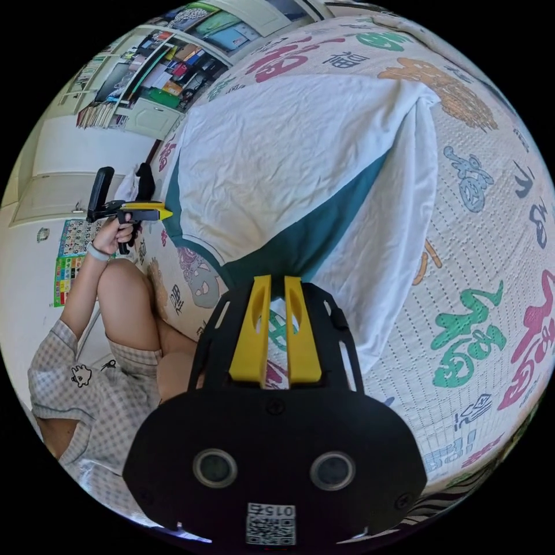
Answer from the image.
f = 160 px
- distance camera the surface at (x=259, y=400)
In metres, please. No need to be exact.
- 0.05 m
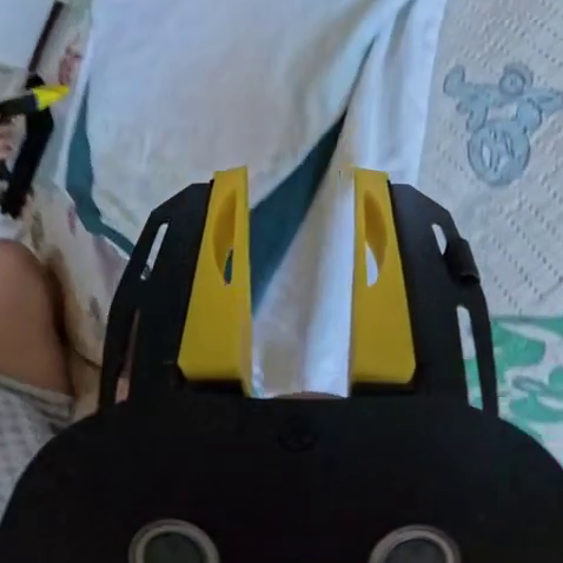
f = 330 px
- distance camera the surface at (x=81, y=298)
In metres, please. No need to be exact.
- 0.51 m
